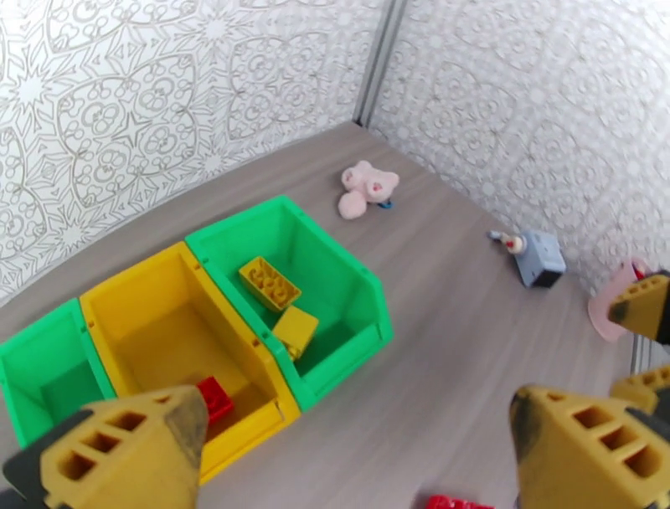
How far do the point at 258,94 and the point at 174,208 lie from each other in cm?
21.1

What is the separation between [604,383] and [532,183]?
0.371 m

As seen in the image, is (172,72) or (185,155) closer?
(172,72)

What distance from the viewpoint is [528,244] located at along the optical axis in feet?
1.543

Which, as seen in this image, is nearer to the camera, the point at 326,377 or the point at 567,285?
the point at 326,377

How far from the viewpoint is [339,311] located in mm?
364

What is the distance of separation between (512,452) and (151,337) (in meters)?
0.398

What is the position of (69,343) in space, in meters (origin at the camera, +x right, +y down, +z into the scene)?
(-0.261, 0.094, 0.226)

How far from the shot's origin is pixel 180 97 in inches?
14.73

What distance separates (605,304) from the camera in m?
0.430

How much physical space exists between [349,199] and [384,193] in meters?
0.049

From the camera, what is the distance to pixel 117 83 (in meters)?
0.287

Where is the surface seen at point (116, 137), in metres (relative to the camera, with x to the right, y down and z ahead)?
(-0.282, -0.126, 0.331)

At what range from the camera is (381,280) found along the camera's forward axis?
0.422 metres

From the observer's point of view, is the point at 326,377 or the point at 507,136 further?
the point at 507,136

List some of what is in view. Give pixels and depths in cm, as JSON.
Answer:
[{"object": "yellow bin", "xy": [150, 301], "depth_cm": 29.3}, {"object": "green bin", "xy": [336, 276], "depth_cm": 34.4}]

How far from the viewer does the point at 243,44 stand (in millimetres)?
395

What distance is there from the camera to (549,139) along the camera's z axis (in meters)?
0.506
